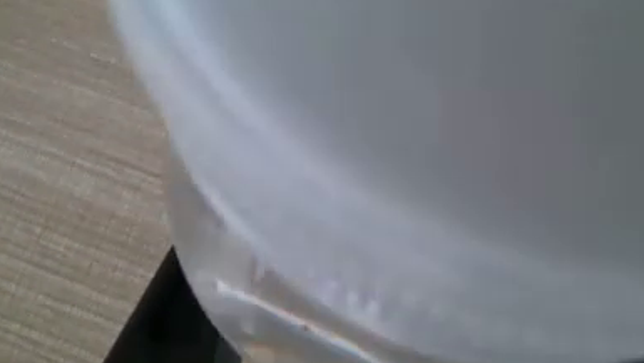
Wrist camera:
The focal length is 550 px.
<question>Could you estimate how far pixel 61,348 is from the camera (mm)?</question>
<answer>198 mm</answer>
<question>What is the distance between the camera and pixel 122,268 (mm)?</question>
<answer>206 mm</answer>
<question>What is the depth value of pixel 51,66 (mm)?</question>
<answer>230 mm</answer>
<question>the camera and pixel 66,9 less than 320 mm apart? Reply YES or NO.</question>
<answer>YES</answer>
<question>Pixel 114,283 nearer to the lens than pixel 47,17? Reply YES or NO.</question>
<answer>YES</answer>
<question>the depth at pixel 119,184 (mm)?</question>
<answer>215 mm</answer>
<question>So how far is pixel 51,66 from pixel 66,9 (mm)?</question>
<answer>27 mm</answer>
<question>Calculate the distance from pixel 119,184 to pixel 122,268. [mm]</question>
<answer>33 mm</answer>
